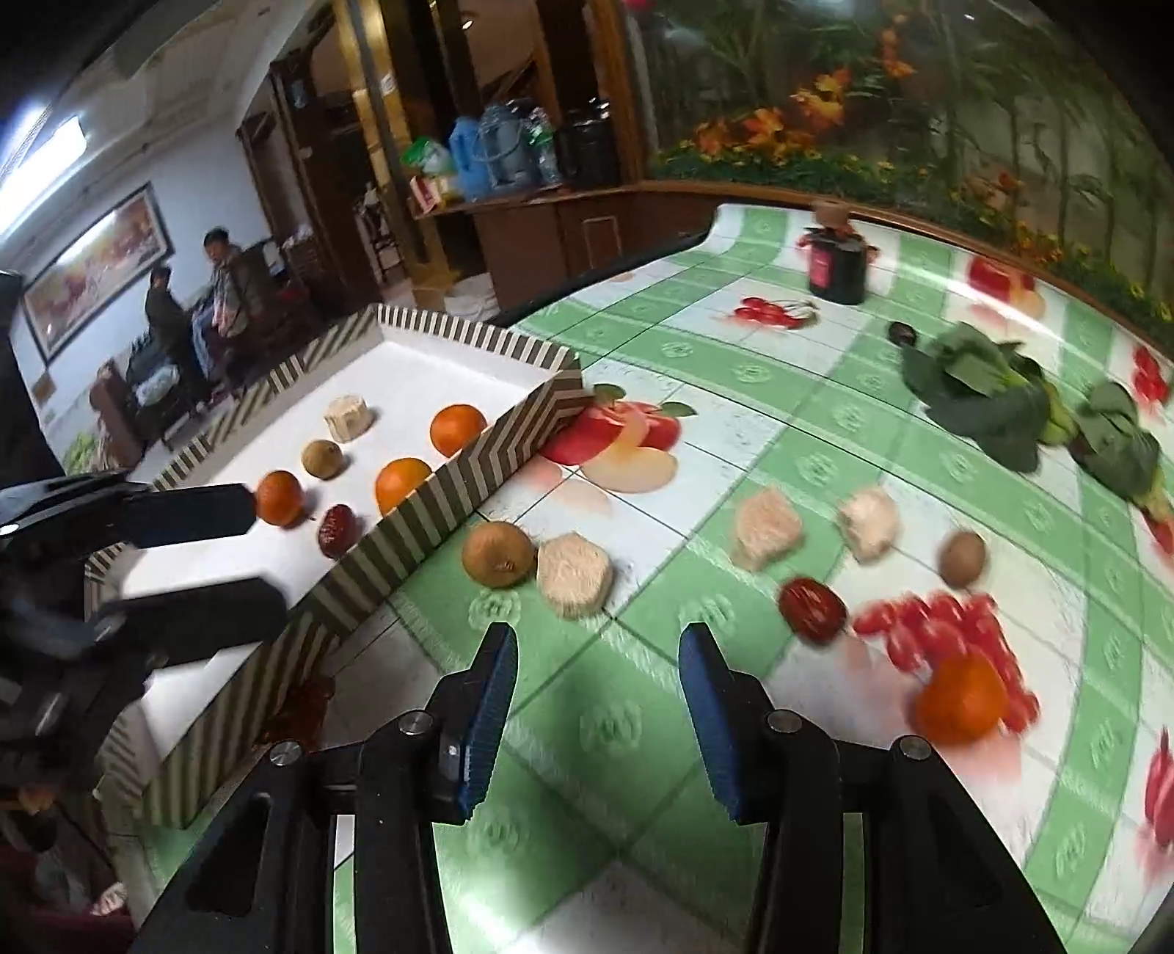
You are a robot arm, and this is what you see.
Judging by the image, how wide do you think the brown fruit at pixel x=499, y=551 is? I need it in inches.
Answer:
~1.1 inches.
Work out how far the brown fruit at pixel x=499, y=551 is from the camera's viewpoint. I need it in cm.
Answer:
~17.0 centimeters.
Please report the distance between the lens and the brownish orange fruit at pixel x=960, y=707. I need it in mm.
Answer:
~92 millimeters.
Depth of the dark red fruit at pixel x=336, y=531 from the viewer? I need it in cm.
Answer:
~19.5 centimeters.
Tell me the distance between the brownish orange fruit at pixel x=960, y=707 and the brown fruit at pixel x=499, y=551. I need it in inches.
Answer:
~6.7 inches.
